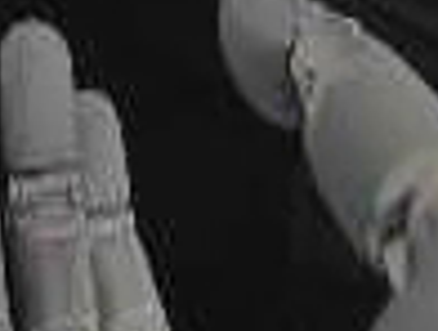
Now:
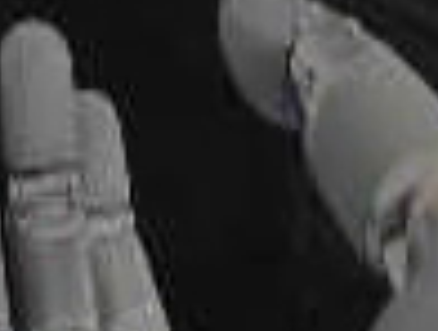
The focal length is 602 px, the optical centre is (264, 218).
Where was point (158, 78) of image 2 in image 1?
[158, 78]
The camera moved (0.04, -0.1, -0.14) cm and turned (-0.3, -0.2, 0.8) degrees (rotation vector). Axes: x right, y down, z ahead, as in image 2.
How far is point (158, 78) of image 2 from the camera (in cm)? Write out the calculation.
Match in image 1: (158, 78)
Lens distortion: too large to triangulate
Estimated depth ≈ 80.3 cm
